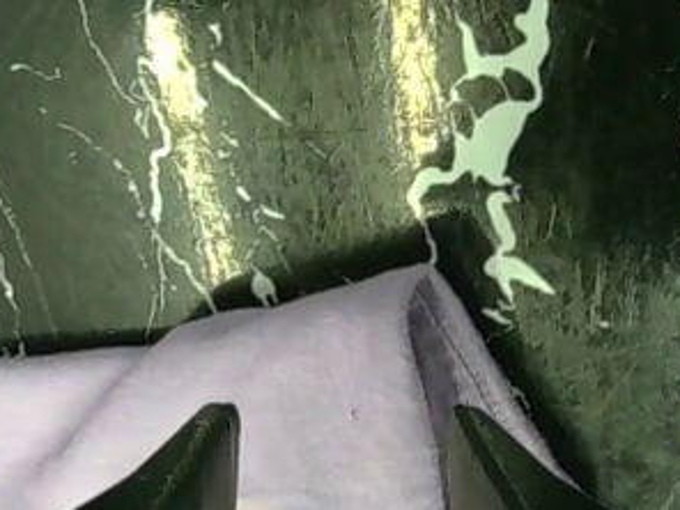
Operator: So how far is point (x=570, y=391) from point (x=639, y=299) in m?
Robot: 0.026 m
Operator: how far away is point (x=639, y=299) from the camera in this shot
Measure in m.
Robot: 0.162 m
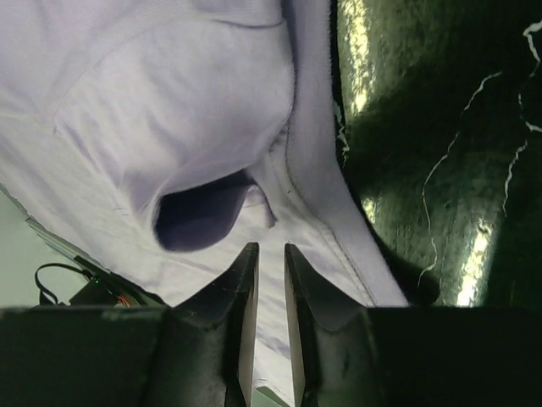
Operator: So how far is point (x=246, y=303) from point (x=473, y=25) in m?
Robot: 0.087 m
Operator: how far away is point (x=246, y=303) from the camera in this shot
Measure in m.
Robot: 0.084 m
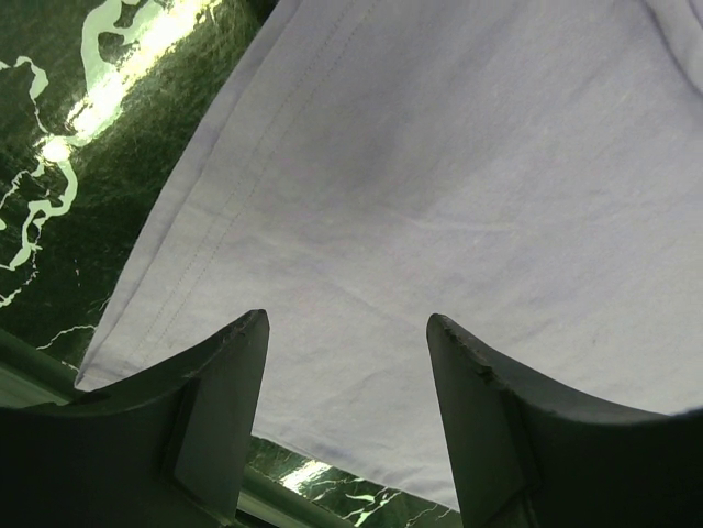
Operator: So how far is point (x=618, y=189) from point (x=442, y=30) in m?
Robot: 0.107 m
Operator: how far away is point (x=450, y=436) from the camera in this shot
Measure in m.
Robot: 0.121 m
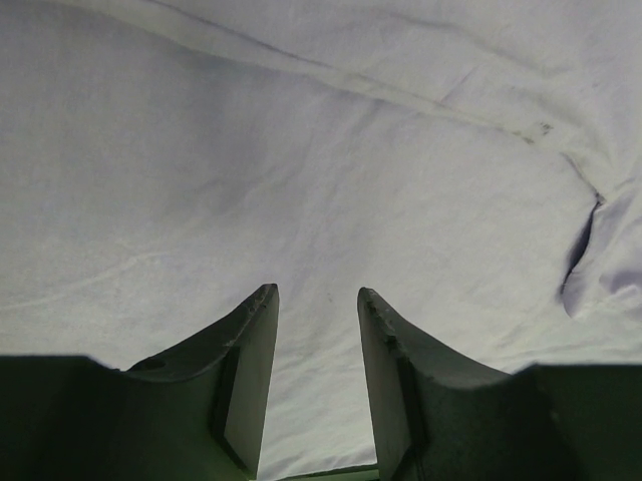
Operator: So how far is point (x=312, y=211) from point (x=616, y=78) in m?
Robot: 0.195 m
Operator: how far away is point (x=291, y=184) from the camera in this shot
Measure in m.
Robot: 0.181 m
